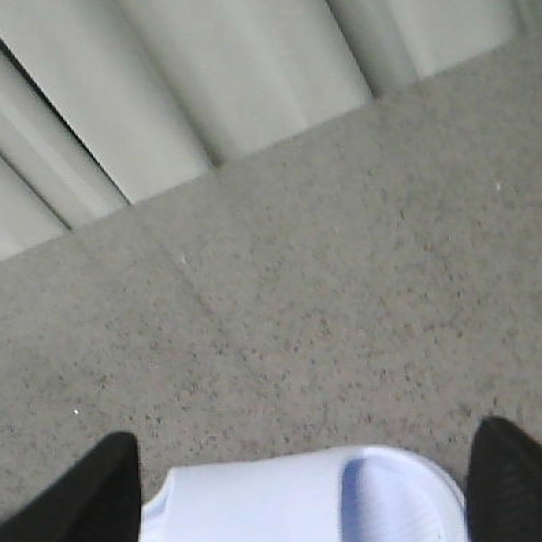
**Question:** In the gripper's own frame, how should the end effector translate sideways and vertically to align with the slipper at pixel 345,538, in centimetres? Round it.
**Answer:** right: 2 centimetres; down: 13 centimetres

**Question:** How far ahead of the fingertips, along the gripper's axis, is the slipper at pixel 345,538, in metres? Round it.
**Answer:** approx. 0.13 metres

